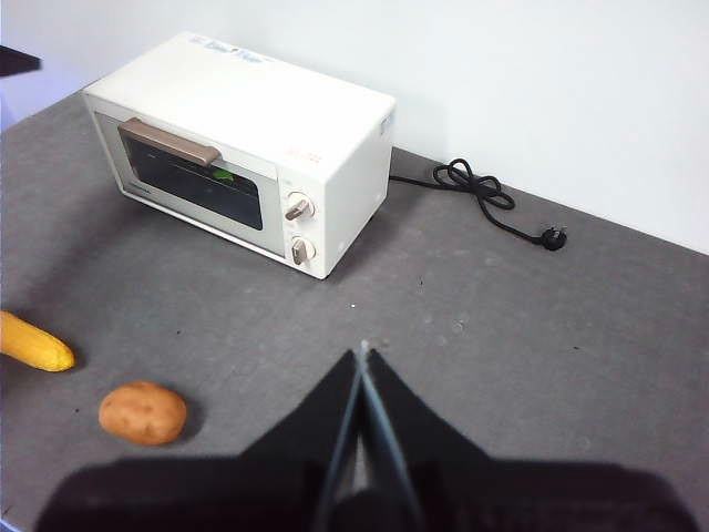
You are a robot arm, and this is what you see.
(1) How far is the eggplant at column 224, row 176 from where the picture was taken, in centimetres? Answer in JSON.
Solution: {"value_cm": 63.9}
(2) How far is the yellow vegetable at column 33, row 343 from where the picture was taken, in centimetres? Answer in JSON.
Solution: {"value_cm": 58.2}
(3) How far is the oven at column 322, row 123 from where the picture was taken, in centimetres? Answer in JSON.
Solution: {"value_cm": 63.1}
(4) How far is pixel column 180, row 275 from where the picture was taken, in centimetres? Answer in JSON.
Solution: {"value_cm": 71.1}
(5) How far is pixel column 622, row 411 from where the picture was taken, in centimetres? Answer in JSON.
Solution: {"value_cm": 62.0}
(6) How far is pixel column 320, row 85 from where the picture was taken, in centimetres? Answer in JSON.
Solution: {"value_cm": 68.8}
